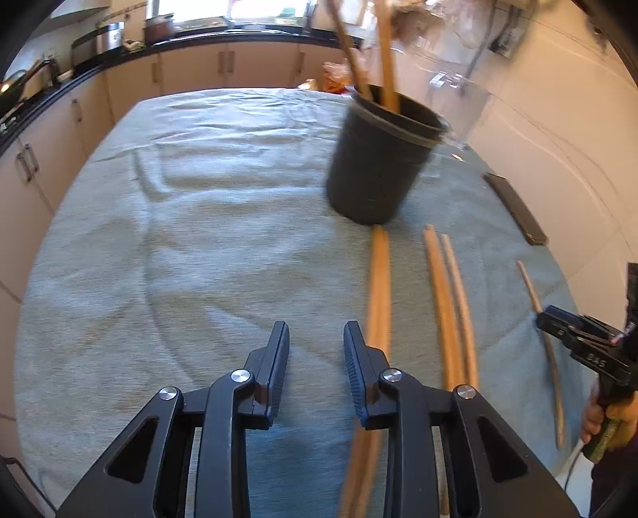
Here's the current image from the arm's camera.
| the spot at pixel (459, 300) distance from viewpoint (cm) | 18.2 |
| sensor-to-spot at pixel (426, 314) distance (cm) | 17.0 |
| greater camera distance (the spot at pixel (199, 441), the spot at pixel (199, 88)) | spot at pixel (199, 88) |
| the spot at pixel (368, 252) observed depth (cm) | 19.1 |
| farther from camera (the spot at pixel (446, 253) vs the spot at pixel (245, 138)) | spot at pixel (245, 138) |
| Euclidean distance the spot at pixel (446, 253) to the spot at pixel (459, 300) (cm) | 5.2 |
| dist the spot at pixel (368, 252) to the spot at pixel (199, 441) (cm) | 17.3 |
